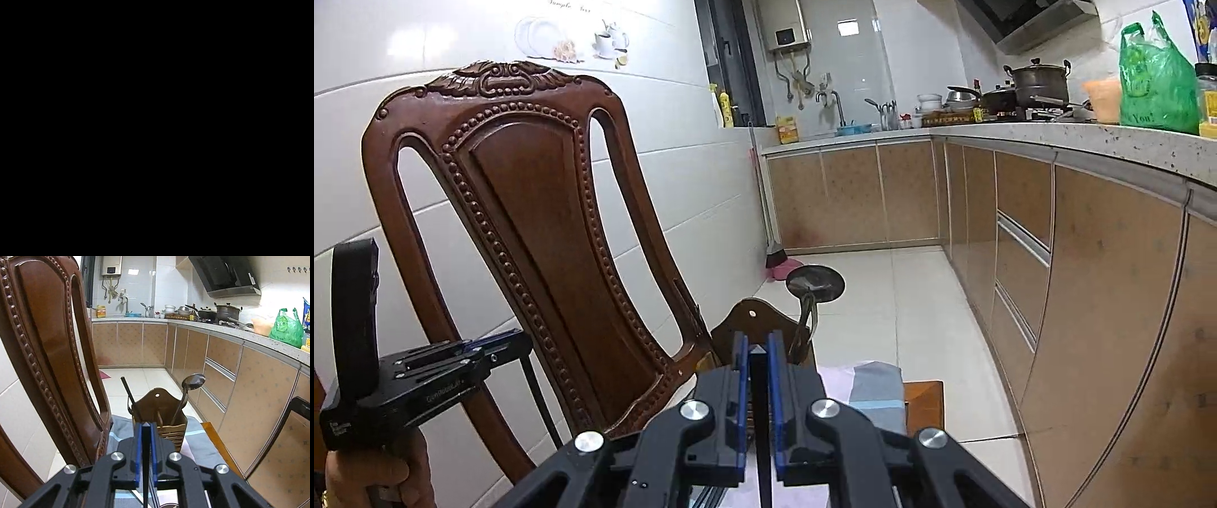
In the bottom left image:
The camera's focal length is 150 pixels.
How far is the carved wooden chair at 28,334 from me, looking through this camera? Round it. about 14cm
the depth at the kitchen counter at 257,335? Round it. about 63cm
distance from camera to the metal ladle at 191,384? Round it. about 39cm
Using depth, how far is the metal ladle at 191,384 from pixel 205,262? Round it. about 178cm
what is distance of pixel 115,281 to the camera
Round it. about 221cm
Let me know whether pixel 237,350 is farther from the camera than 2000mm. nope
